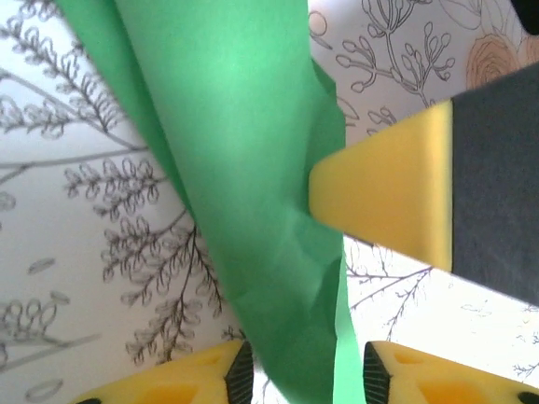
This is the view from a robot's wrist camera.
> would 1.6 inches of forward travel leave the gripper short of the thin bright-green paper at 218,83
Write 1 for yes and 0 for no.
0
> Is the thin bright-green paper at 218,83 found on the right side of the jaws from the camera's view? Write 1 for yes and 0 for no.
0
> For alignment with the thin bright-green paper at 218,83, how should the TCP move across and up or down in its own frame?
left by 0.8 inches; up by 2.5 inches
